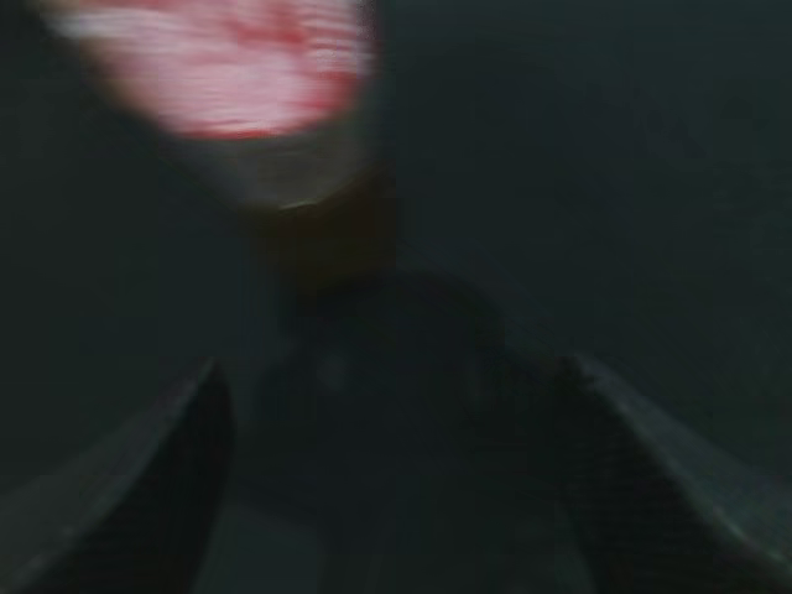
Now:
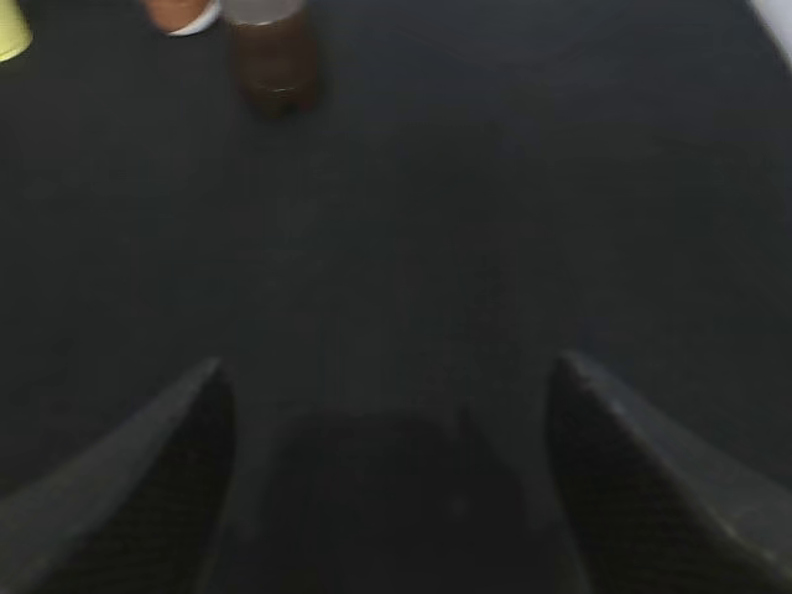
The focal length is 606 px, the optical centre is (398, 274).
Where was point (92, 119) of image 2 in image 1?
[55, 283]
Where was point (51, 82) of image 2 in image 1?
out of view
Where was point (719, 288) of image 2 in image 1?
out of view
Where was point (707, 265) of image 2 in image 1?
out of view
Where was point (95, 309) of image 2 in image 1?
out of view
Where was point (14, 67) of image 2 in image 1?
out of view
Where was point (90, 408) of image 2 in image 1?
out of view
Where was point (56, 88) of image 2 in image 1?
out of view
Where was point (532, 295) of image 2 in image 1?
out of view
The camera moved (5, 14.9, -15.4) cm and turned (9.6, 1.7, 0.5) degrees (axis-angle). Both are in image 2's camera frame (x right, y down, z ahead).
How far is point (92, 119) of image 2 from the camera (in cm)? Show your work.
In image 1: (55, 283)
Lens distortion: small
Corrected for the turn = (55, 283) rotated by (-9.6, -1.7, -0.5) degrees = (25, 390)
Parallax in y = 390 − 119 = 271 px
Pixels from centre = 390 − 274 = 116 px
Depth = (focal length × move down − pixels from centre × move ahead) / parallax = (606 × 14.9 − 116 × (-15.4)) / 271 = (9029.4 − (-1786.4)) / 271 = 10815.8 / 271 = 39.9 cm
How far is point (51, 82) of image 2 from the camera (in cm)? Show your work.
In image 1: out of view, so can't triangulate
Depth by eye ≈ 42.1 cm
